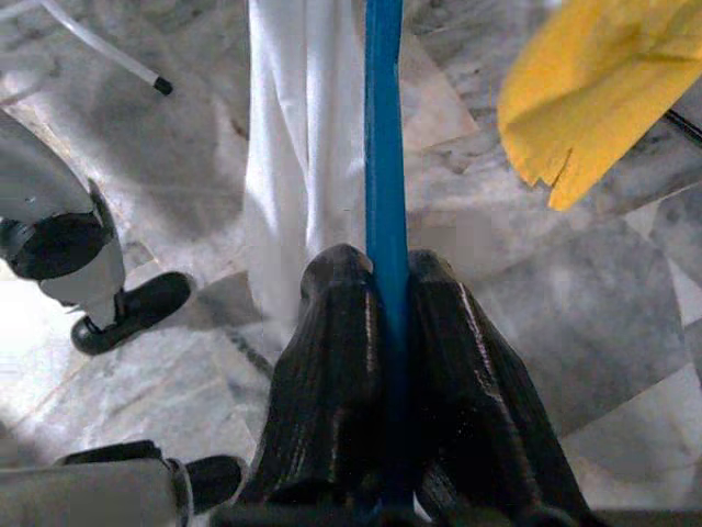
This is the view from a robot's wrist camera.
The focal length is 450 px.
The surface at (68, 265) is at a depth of 16.2 inches.
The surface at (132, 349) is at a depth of 26.9 inches.
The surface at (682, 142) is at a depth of 40.2 inches.
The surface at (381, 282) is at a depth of 3.0 inches.
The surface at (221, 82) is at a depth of 36.2 inches.
